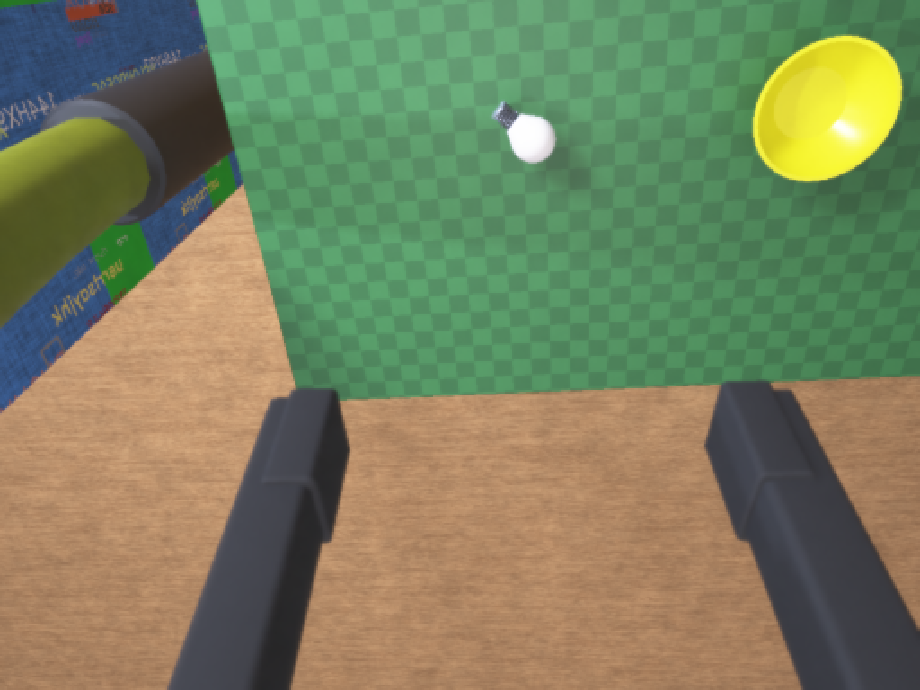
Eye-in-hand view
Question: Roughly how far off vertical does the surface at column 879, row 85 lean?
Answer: Roughly 35°.

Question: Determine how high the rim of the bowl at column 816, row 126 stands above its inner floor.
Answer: Roughly 25 millimeters.

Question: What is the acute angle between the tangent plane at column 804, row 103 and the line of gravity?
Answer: Roughly 90°.

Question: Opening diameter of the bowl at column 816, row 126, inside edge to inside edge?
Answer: Roughly 83 millimeters.

